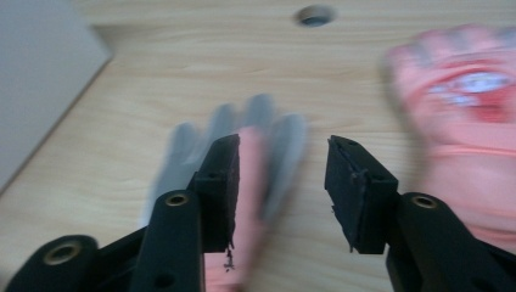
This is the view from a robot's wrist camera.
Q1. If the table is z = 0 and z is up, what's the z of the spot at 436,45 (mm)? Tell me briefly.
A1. Its height is 34 mm.

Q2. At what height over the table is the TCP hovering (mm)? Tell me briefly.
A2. The drop is 99 mm.

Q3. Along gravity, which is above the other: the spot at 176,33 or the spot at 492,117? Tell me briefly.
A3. The spot at 492,117 is higher.

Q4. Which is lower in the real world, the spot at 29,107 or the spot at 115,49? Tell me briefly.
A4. The spot at 115,49 is lower.

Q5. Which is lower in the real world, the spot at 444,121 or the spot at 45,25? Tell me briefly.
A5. The spot at 444,121 is lower.

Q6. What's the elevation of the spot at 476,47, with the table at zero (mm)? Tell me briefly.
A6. It's 41 mm up.

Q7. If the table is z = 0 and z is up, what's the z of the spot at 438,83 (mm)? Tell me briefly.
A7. It's 38 mm up.

